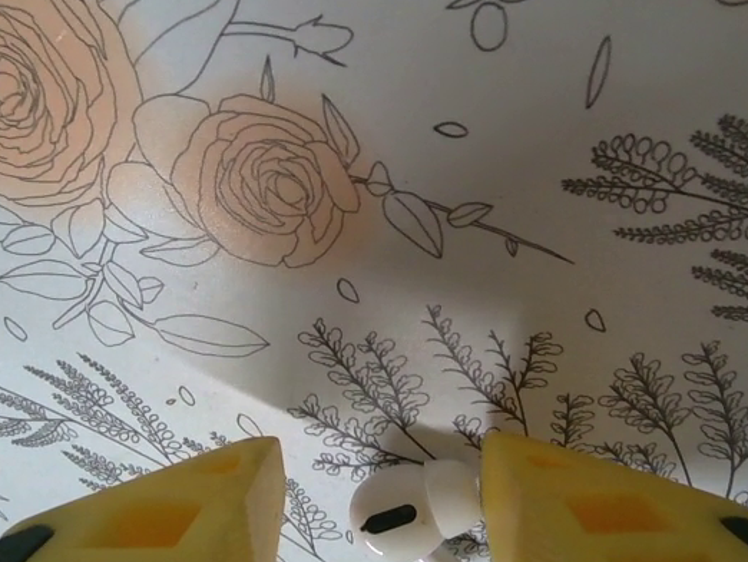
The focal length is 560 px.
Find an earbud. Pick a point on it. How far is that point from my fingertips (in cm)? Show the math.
Where the fingertips would meet: at (382, 460), depth ≈ 9.3 cm
Earbud: at (407, 509), depth ≈ 9.1 cm
Ahead = object depth - fingertip depth = 9.1 - 9.3 = -0.2 cm
Right of the fingertips ≈ 0.4 cm
Down from the fingertips ≈ 0.7 cm
Distance = √(ahead² + right² + down²) = √((-0.2)² + 0.4² + 0.7²) = 0.8 cm
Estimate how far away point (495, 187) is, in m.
0.077
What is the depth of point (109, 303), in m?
0.098
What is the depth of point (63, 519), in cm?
6.6
